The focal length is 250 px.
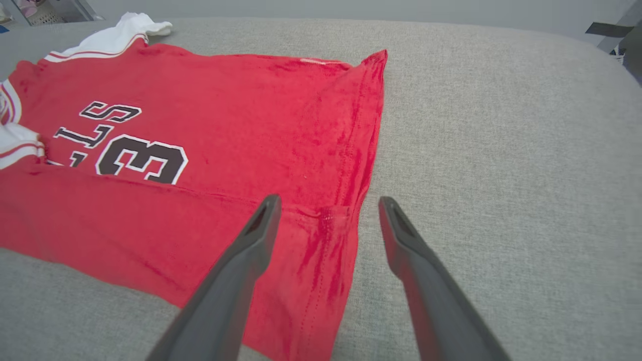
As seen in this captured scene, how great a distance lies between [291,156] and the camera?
198 millimetres

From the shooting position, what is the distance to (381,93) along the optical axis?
0.22 m

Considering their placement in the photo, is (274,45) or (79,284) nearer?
(79,284)

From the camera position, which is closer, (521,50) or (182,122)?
(182,122)

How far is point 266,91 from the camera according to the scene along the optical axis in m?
0.24

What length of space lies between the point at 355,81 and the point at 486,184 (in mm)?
136

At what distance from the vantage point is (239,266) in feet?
0.24

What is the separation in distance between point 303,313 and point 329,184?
0.09m

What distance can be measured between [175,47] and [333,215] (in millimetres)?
265

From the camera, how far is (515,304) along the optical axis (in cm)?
14.5

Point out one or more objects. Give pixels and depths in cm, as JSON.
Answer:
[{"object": "garment", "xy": [251, 116], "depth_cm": 22.1}]

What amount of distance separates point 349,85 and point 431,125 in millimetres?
79

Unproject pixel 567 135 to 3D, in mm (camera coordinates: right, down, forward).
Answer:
(210, -38, 200)

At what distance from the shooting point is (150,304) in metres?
0.16

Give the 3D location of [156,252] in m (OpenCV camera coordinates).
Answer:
(-0.114, 0.051, 0.171)

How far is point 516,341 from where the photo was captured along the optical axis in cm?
13.7

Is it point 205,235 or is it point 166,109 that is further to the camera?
point 166,109

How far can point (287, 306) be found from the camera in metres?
0.14
